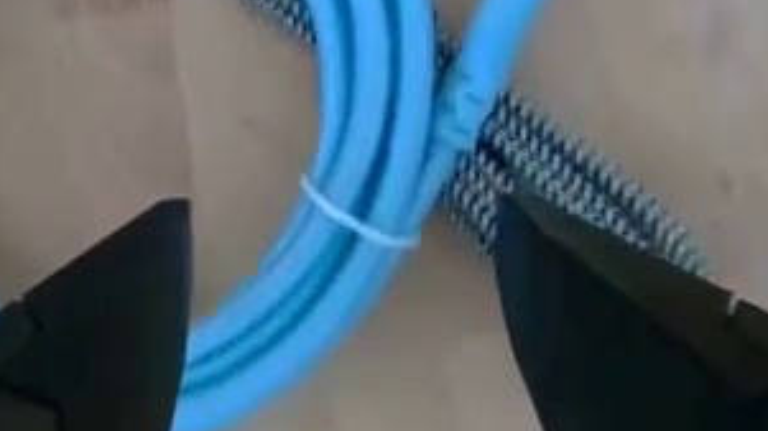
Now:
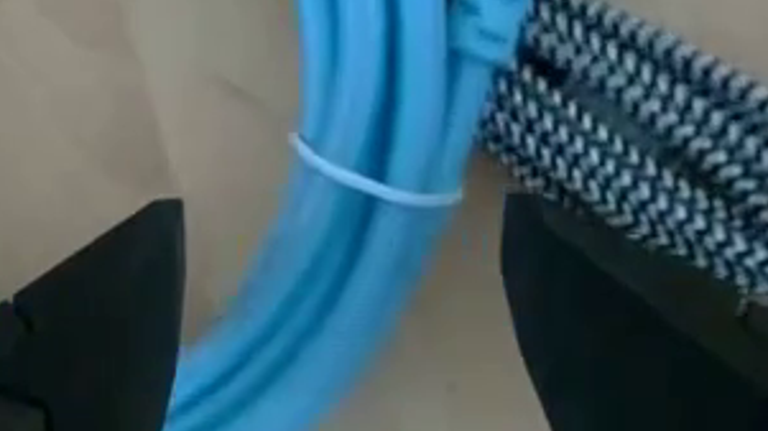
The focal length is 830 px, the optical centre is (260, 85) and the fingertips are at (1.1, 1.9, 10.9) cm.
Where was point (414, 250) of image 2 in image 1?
[378, 278]
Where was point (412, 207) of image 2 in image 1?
[382, 245]
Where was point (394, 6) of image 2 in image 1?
[394, 94]
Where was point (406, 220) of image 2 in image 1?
[377, 255]
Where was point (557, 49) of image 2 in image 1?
[506, 143]
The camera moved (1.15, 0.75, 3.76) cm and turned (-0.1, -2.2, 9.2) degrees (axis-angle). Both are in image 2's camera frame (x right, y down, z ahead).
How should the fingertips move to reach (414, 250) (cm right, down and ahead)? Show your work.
Same point in image 1: (378, 278)
Lens distortion: small
With the camera's turn undone = (378, 278) rotated by (0.1, 2.2, -9.2) degrees = (440, 254)
Shift in x = 440 - 414 = 26 px
Pixels from centre = 440 - 260 = 180 px
Depth = (focal length × move right - pixels from centre × move ahead) / shift = (830 × 1.15 - 180 × 3.76) / 26 = (954.5 - 676.8) / 26 = 277.7 / 26 = 10.7 cm
Right of the camera = (x - centre x) × depth / focal length = (414 - 260) × 10.7 / 830 = 2.0 cm
Down from the camera = (y - centre y) × depth / focal length = (250 - 85) × 10.7 / 830 = 2.1 cm
From the fingertips = (right, down, depth) - fingertips = (2.0, 2.1, 10.7) - (1.1, 1.9, 10.9) = (0.9, 0.2, -0.2) cm
Between the fingers? yes
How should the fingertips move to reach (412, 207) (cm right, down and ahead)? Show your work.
Same point in image 1: (382, 245)
Lens distortion: small
With the camera's turn undone = (382, 245) rotated by (0.1, 2.2, -9.2) degrees = (439, 220)
Shift in x = 439 - 412 = 27 px
Pixels from centre = 439 - 260 = 179 px
Depth = (focal length × move right - pixels from centre × move ahead) / shift = (830 × 1.15 - 179 × 3.76) / 27 = (954.5 - 673.04) / 27 = 281.46 / 27 = 10.4 cm
Right of the camera = (x - centre x) × depth / focal length = (412 - 260) × 10.4 / 830 = 1.9 cm
Down from the camera = (y - centre y) × depth / focal length = (207 - 85) × 10.4 / 830 = 1.5 cm
From the fingertips = (right, down, depth) - fingertips = (1.9, 1.5, 10.4) - (1.1, 1.9, 10.9) = (0.8, -0.4, -0.5) cm
Between the fingers? yes
